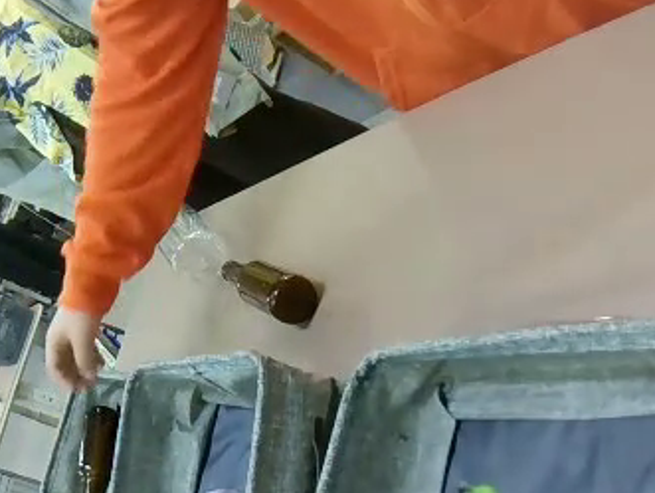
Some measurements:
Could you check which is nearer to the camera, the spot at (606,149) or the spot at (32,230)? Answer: the spot at (606,149)
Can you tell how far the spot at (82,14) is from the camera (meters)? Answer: approximately 1.135m
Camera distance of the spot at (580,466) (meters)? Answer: approximately 0.420m
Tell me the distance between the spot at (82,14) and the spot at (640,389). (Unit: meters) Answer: approximately 1.068m
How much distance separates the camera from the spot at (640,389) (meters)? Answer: approximately 0.405m
